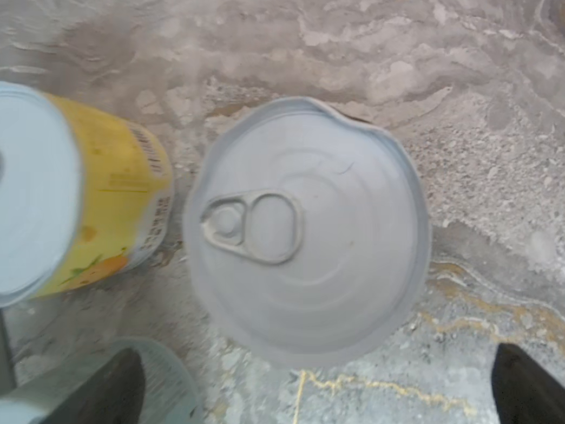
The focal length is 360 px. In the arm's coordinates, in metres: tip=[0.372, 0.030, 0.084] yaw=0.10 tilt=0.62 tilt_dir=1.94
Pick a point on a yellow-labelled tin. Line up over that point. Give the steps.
Yellow-labelled tin: at (32, 202)
Going straight down, the gripper lands at: (320, 342)
Gap right in the image ≈ -0.100 m
Gap up in the image ≈ 0.041 m
Image right, in the arm's axes = (cos(yaw), sin(yaw)) = (cos(0.10), sin(0.10)) = (0.995, 0.100)
Image up, in the arm's axes = (-sin(yaw), cos(yaw)) = (-0.100, 0.995)
Move = gap right × image right + gap up × image up = -0.100 × (0.995, 0.100) + 0.041 × (-0.100, 0.995) = (-0.104, 0.031) m
New position = tip + move = (0.372, 0.030) + (-0.104, 0.031) = (0.268, 0.061) m
Distance to move = √((-0.104)² + 0.031²) = 0.109 m
Lined up to begin with (within 0.02 m)? 0.109 ≥ 0.02, so no
